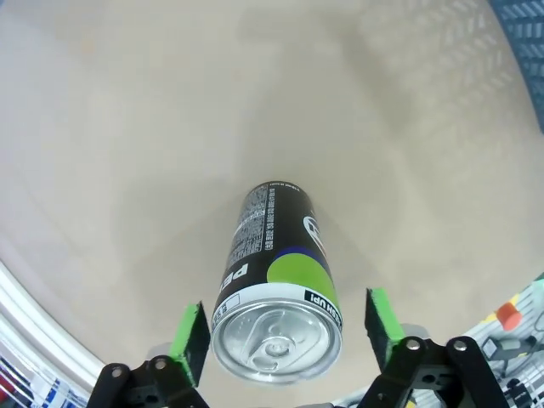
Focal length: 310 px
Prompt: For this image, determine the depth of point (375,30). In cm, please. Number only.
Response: 18.2

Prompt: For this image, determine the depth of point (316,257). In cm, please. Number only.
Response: 13.9

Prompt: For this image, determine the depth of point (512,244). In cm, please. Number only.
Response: 25.7

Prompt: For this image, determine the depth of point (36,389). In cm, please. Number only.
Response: 30.9

